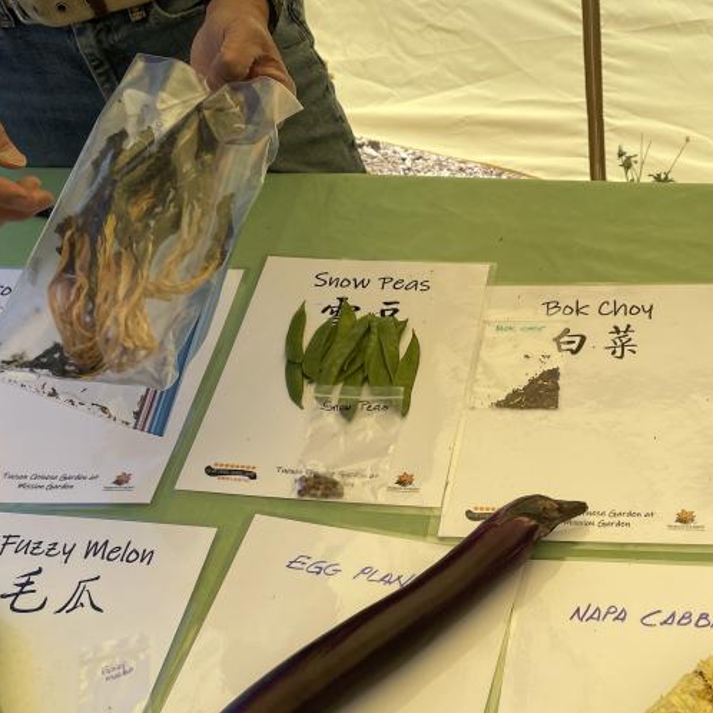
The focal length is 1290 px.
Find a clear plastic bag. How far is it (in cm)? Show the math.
Pixel: (141, 228)
Endpoints: (52, 377), (241, 82)
Span in the image = √((241 - 52)² + (377 - 82)²) = 350 px
True span ≈ 26.7 cm
Depth = focal length × true span / span in the image = 1290 × 26.7 / 350 = 98.4 cm
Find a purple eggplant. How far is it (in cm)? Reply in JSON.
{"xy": [298, 710], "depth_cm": 83.4}
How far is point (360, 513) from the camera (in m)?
0.975
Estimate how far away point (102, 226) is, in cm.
98.1
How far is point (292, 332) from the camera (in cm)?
109.1
